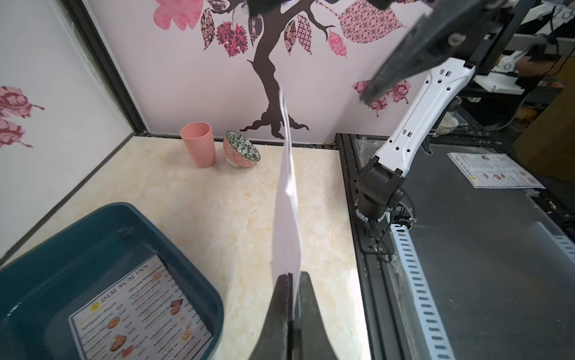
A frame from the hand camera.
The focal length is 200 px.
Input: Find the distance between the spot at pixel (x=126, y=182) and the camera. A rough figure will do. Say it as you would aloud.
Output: fifty-five centimetres
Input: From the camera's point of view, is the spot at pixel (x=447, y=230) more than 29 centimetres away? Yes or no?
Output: yes
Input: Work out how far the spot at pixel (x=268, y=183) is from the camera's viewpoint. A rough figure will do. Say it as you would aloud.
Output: fifty-seven centimetres
